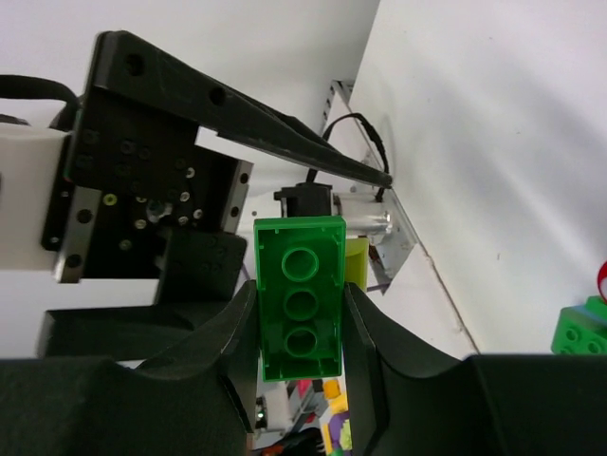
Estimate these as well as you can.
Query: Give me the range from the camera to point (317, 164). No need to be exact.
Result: roughly 16 centimetres
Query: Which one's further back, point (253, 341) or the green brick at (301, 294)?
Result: the green brick at (301, 294)
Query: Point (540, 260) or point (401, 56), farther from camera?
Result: point (401, 56)
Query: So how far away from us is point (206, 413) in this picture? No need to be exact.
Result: roughly 6 centimetres
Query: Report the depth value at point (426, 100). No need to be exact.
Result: roughly 47 centimetres
